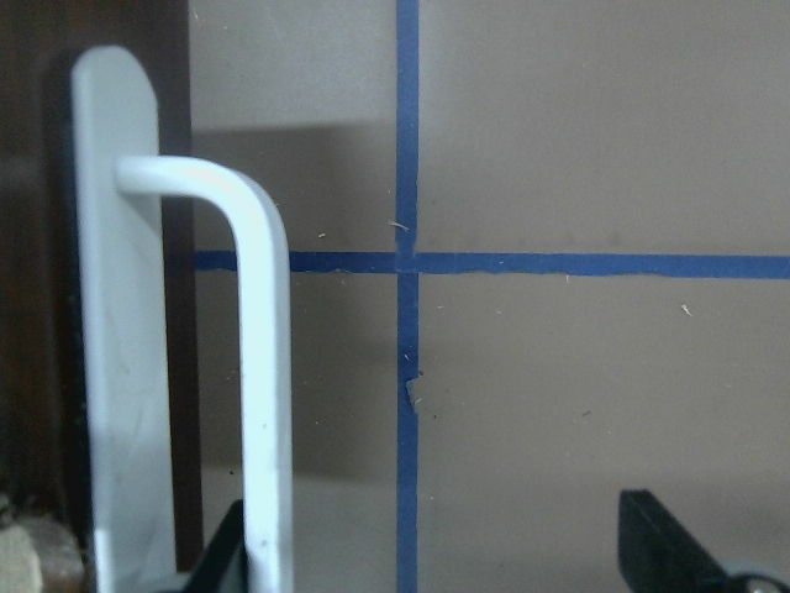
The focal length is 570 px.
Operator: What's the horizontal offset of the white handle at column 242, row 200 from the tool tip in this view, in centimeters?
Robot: 4.6 cm to the left, approximately.
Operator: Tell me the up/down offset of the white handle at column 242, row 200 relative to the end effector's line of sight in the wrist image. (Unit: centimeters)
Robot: Looks like 8.3 cm up.
